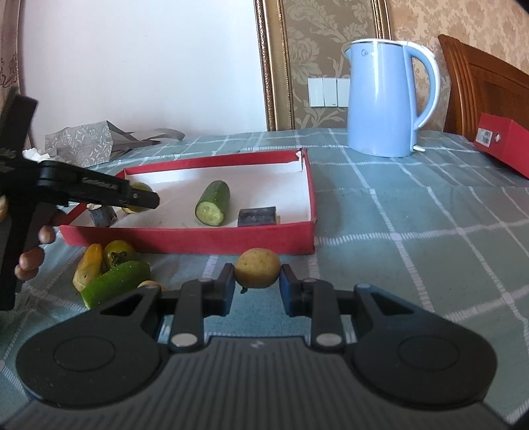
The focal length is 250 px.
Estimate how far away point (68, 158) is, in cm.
56.3
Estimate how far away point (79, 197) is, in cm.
16.7
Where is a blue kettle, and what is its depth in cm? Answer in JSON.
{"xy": [384, 99], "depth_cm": 38.2}
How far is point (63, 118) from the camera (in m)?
0.832
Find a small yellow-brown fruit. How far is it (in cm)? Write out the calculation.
Position in the image: (257, 268)
Edge pixels: (257, 248), (258, 288)
Size in pixels = √((258 - 257)² + (288 - 248)²) = 40 px
Physical size ≈ 2.3 cm
Depth = focal length × physical size / size in pixels = 250 × 2.3 / 40 = 14.4 cm
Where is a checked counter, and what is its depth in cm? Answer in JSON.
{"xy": [413, 238], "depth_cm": 21.1}
